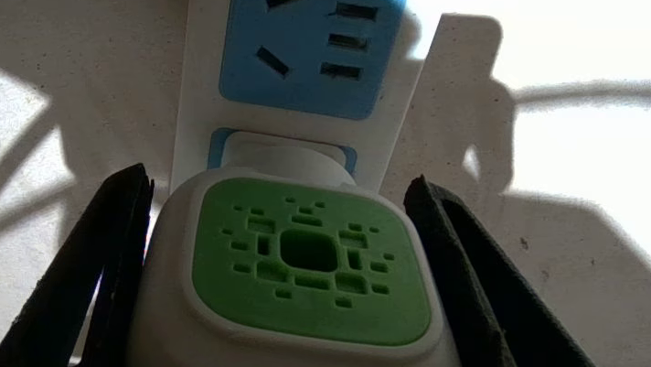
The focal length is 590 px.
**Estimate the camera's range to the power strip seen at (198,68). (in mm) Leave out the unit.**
127

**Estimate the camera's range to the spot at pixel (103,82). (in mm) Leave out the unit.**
157

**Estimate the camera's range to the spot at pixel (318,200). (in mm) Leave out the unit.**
95

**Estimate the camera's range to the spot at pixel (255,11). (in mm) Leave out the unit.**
120

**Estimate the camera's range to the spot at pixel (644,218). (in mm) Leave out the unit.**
202

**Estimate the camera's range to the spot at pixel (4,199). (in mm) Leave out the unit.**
177

